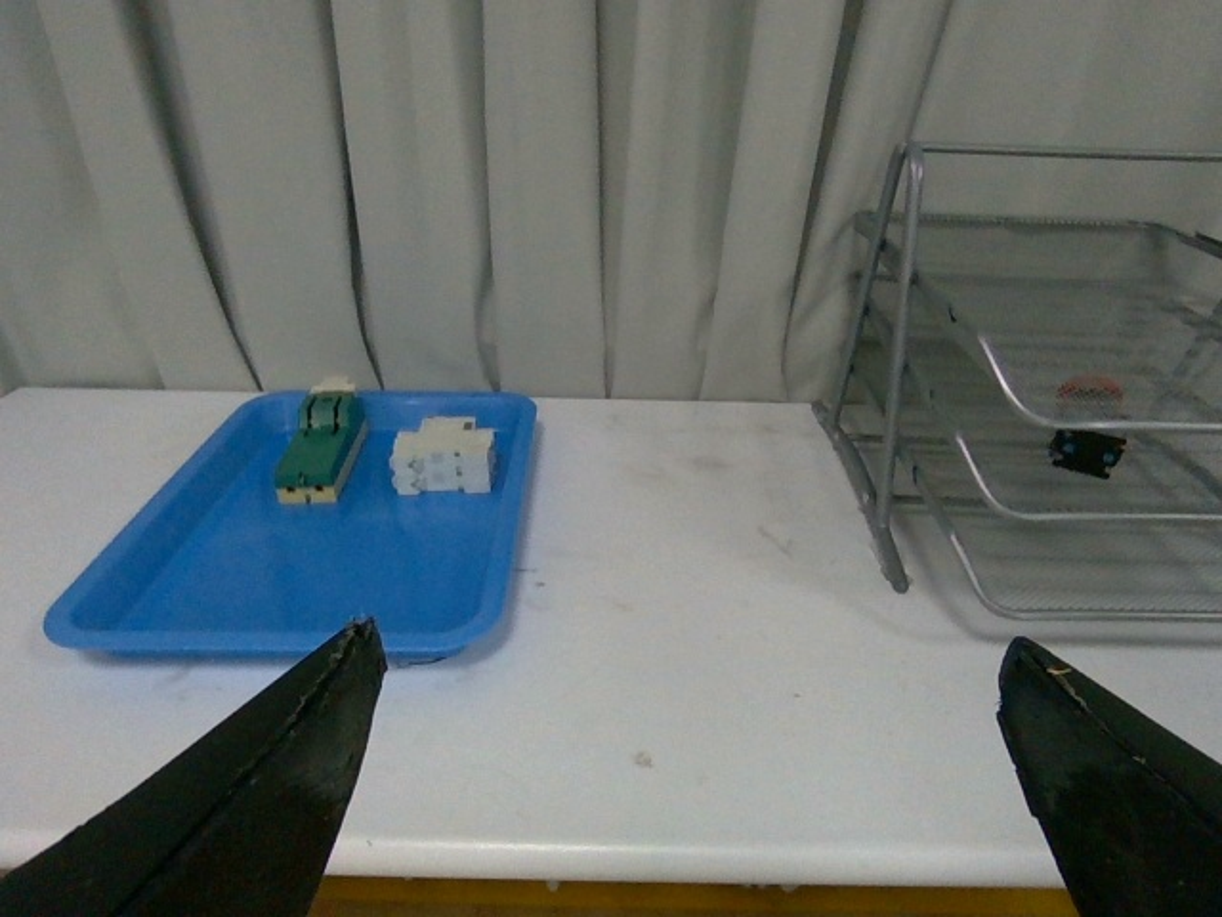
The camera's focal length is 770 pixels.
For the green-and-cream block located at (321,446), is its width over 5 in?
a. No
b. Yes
a
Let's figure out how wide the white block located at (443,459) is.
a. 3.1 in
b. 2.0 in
a
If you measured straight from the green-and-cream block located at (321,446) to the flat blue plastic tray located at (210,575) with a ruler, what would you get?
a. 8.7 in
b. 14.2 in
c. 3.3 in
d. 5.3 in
d
